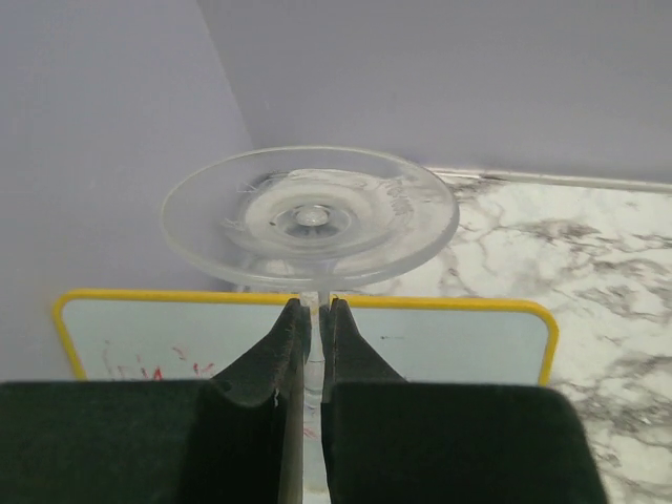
Q1. What's the camera depth reading for point (121,360), in m?
A1. 0.31 meters

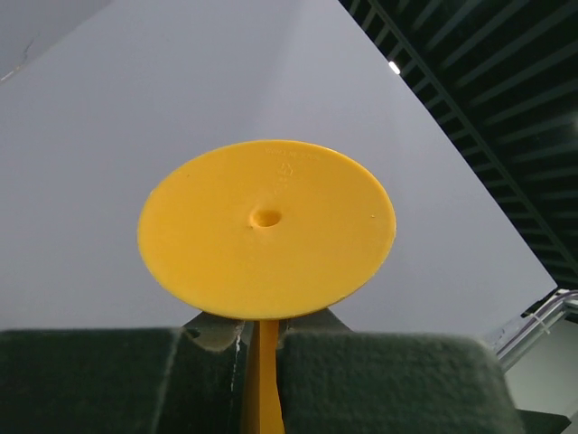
Q2. What's the camera depth reading for point (533,230), in m?
A2. 2.66 meters

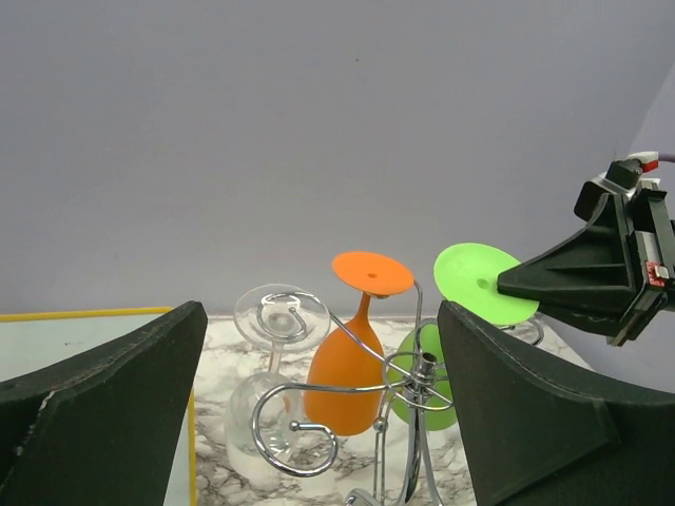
Q3. What's the camera depth reading for point (198,310), in m?
A3. 0.14 meters

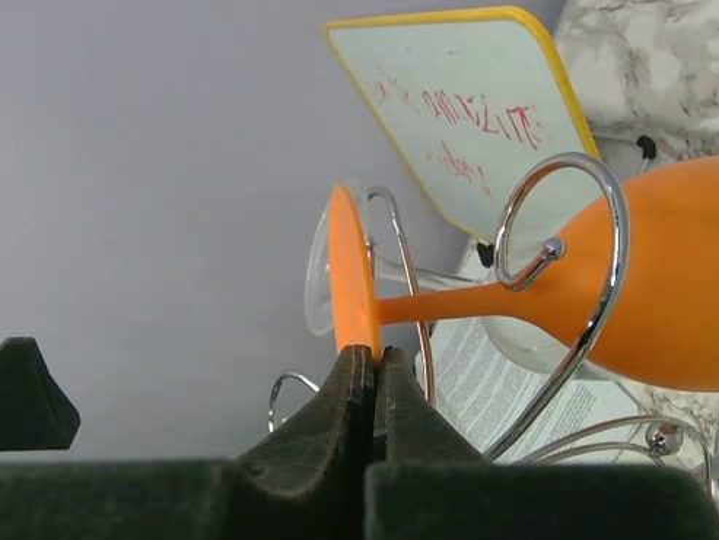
Q4. What's the camera depth reading for point (324,25), in m?
A4. 0.60 meters

